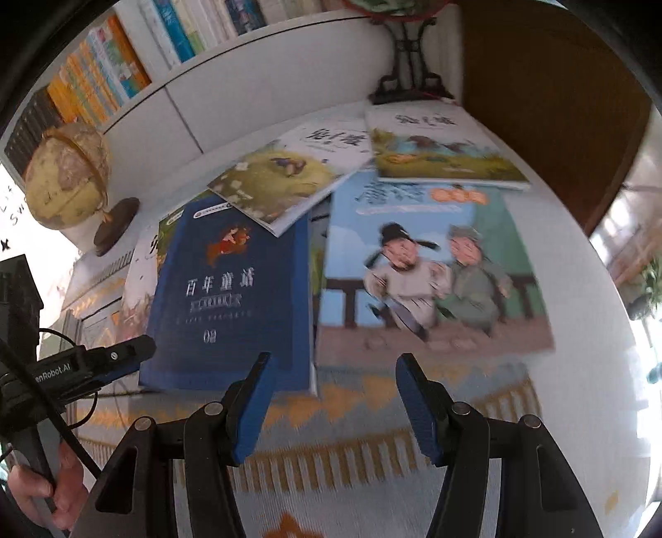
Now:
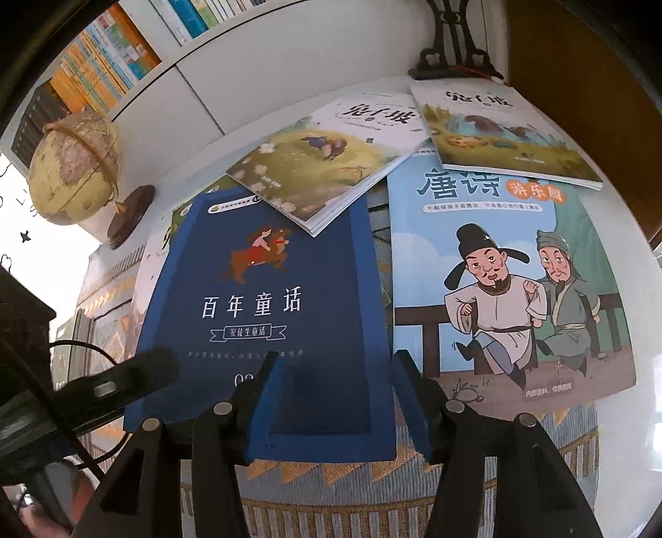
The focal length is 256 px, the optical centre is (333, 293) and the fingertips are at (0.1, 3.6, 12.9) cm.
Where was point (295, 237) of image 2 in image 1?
[254, 233]
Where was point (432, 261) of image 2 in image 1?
[358, 248]
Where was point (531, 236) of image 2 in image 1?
[444, 230]
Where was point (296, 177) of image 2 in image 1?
[265, 190]
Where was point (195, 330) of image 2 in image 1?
[180, 305]
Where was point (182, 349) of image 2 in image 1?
[171, 321]
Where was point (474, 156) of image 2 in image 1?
[407, 170]
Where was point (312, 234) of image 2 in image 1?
[275, 234]
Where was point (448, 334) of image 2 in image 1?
[363, 298]
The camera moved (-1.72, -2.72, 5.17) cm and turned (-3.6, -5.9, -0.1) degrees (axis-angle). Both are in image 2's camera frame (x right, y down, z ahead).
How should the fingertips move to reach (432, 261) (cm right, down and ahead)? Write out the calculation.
Same point in image 1: (358, 248)
Lens distortion: too large to triangulate
Depth ≈ 14.0 cm
Right of the camera ≈ 5.7 cm
Down from the camera ≈ -1.8 cm
Offset = (right, down, depth) - fingertips = (5.7, -1.8, 14.0) - (0.1, 3.6, 12.9) = (5.6, -5.4, 1.1) cm
Would closing now pinch that exact spot? no
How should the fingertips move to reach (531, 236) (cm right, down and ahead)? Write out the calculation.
Same point in image 1: (444, 230)
Lens distortion: too large to triangulate
Depth ≈ 12.6 cm
Right of the camera ≈ 12.7 cm
Down from the camera ≈ -3.6 cm
Offset = (right, down, depth) - fingertips = (12.7, -3.6, 12.6) - (0.1, 3.6, 12.9) = (12.6, -7.2, -0.3) cm
Would closing now pinch that exact spot? no
